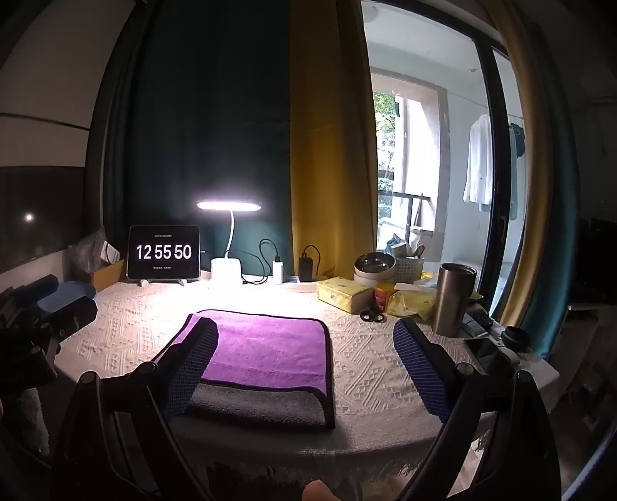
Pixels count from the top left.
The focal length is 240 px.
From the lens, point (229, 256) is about 74.6 centimeters away.
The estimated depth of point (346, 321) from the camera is 54.0 centimeters.
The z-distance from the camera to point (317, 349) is 42.0 centimeters.
